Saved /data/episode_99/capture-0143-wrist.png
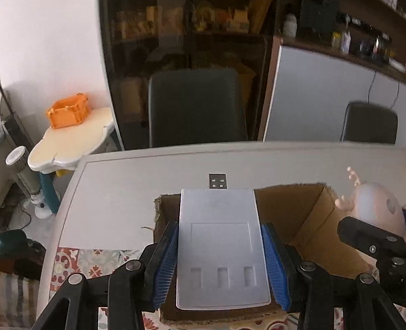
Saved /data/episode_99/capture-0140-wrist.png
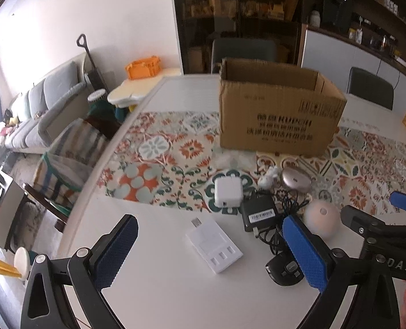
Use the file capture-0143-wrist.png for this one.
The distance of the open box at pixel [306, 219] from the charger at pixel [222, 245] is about 0.257m.
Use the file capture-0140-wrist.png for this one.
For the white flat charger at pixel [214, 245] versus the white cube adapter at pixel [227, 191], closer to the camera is the white flat charger.
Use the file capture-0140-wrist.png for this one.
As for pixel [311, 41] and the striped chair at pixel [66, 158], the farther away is pixel [311, 41].
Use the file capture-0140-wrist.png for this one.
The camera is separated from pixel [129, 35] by 1.260m.
